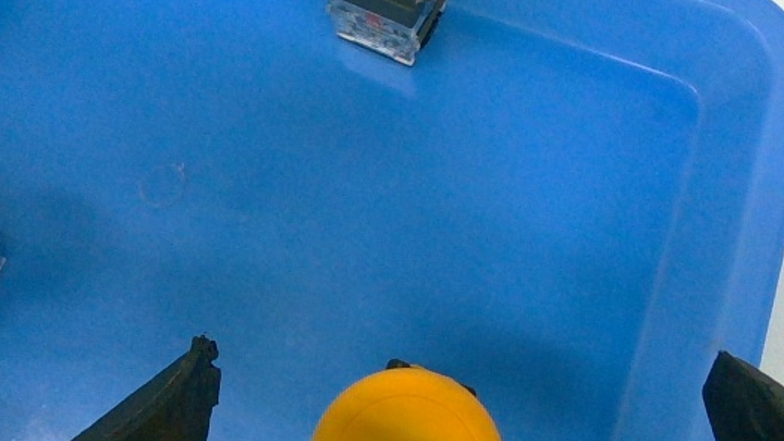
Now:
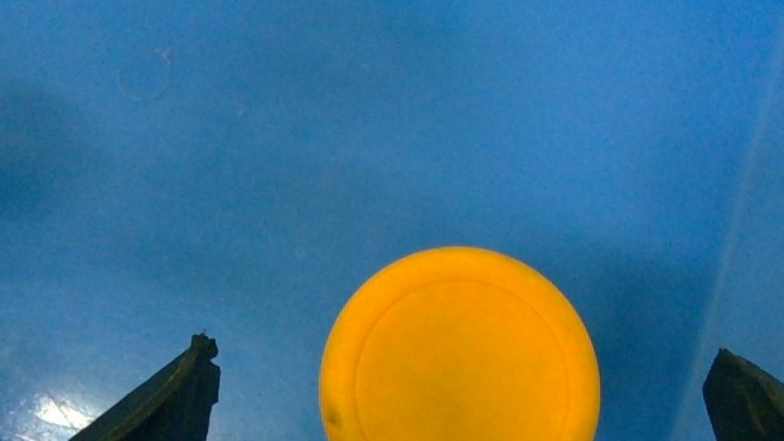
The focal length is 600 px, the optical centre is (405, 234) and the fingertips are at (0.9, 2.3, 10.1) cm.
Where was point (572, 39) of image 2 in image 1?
[516, 165]
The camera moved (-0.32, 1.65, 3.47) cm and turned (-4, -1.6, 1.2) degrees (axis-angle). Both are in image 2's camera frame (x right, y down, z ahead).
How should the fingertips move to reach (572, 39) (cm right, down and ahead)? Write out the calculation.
Match in image 1: (516, 165)
Lens distortion: small
With the camera's turn undone = (516, 165) rotated by (4, 1.6, -1.2) degrees = (533, 119)
Disparity in y = 119 − 39 = 80 px
Pixels from centre = 119 − 234 = -115 px
Depth = (focal length × move down − pixels from centre × move ahead) / disparity = (600 × 1.65 − (-115) × 3.47) / 80 = (990 − (-399.05)) / 80 = 1389.05 / 80 = 17.4 cm
Right of the camera = (x − centre x) × depth / focal length = (572 − 405) × 17.4 / 600 = 4.8 cm
Down from the camera = (y − centre y) × depth / focal length = (39 − 234) × 17.4 / 600 = -5.7 cm
From the fingertips = (right, down, depth) − fingertips = (4.8, -5.7, 17.4) − (0.9, 2.3, 10.1) = (3.9, -8.0, 7.3) cm
Is that point where the fingertips would close? no
